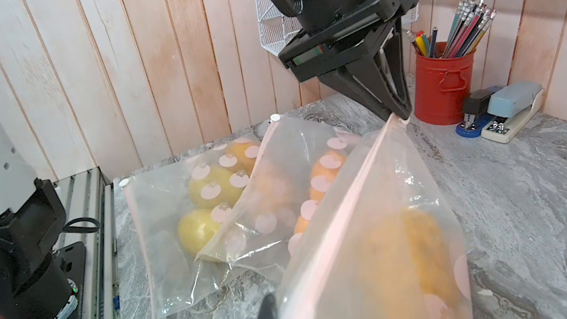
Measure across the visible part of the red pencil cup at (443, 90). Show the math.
Physical size ~ 11.3 cm
Opposite edges: (442, 125), (445, 59)
Apparent size = sqrt((445 - 442)**2 + (125 - 59)**2) = 66 px
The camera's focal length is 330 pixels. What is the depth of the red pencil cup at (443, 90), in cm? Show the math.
Depth = focal length * physical size / apparent size = 330 * 11.3 / 66 = 56.5 cm
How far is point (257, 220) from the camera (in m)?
0.376
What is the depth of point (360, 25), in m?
0.211
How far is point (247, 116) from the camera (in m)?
0.763
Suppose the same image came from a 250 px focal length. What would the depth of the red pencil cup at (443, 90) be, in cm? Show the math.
Depth = focal length * physical size / apparent size = 250 * 11.3 / 66 = 42.8 cm
